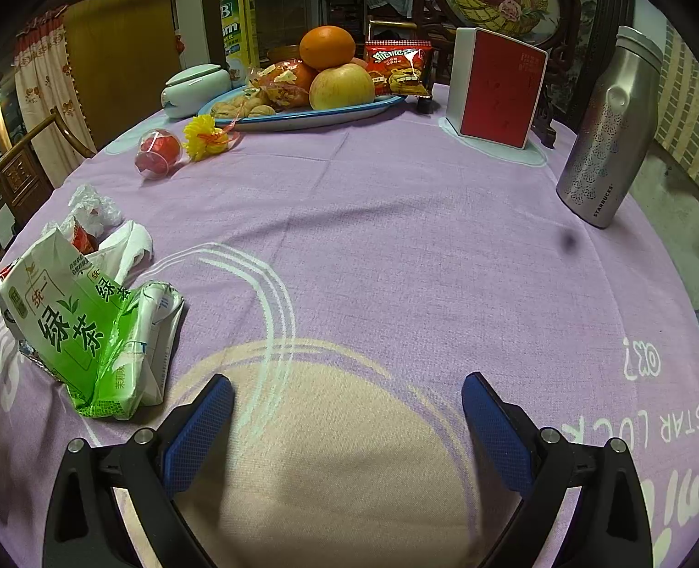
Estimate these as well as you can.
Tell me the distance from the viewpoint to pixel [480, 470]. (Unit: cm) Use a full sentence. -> The z-distance from the camera to pixel [480, 470] is 8.6 cm.
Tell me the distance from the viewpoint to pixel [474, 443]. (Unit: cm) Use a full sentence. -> The z-distance from the camera to pixel [474, 443] is 9.4 cm.
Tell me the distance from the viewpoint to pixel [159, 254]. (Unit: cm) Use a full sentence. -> The z-distance from the camera to pixel [159, 254] is 16.2 cm.
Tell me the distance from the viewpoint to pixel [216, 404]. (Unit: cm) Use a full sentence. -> The z-distance from the camera to pixel [216, 404] is 9.0 cm.
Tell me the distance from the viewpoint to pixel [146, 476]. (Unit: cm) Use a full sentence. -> The z-distance from the camera to pixel [146, 476] is 4.4 cm.
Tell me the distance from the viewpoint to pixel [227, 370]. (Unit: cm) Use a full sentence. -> The z-distance from the camera to pixel [227, 370] is 11.5 cm.
